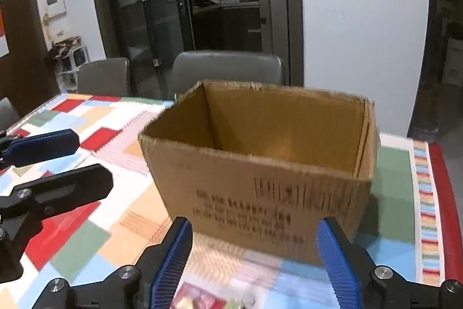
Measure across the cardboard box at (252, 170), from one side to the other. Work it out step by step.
Real size: about 20.2 cm
Edges: (237, 244), (271, 85)
Size in the image = sqrt((271 - 237)^2 + (244 - 85)^2) = 163 px
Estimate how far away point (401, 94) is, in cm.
112.1
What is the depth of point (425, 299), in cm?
6.3
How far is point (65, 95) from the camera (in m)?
0.934
